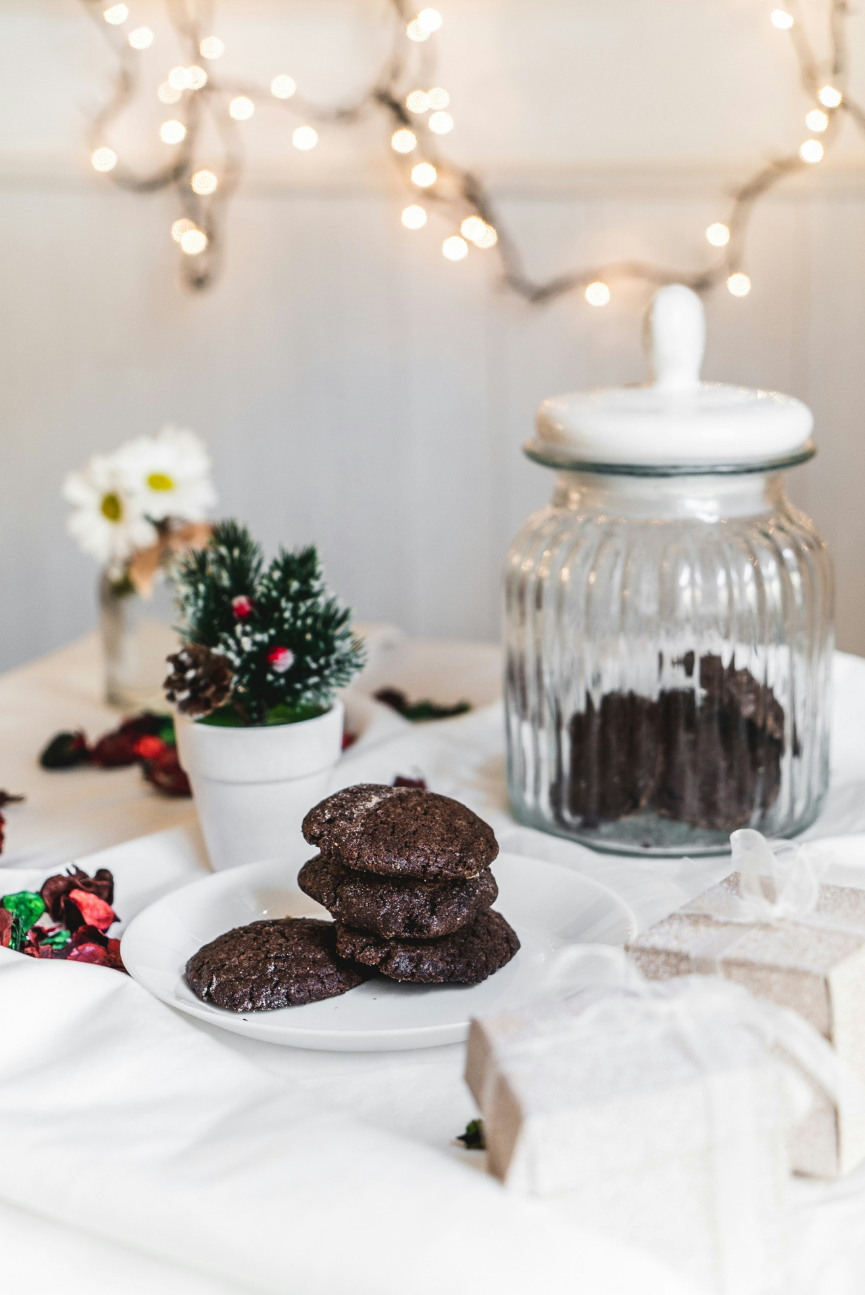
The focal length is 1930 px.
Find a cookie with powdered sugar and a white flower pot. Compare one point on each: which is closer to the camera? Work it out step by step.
Cookie with powdered sugar: pixel (401, 833), depth: about 70.6 cm
White flower pot: pixel (258, 783), depth: about 83.2 cm
Compare the depths: 70.6 < 83.2
Closer: cookie with powdered sugar
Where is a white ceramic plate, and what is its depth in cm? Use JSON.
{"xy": [378, 999], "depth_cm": 71.4}
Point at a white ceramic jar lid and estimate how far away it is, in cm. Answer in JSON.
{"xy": [674, 411], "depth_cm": 81.2}
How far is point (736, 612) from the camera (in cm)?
83.8
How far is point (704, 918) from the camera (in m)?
0.627
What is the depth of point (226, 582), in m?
0.863
